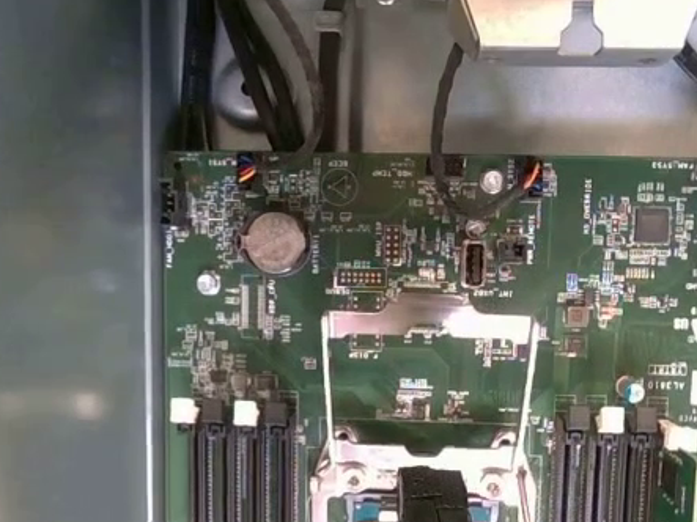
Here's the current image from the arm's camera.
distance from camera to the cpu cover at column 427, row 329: 7.7 in
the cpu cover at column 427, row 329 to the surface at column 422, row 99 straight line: 3.2 in
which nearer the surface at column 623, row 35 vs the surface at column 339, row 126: the surface at column 623, row 35
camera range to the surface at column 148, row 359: 8.3 in
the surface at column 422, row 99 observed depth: 8.7 in
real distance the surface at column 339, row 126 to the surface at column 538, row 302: 3.6 in
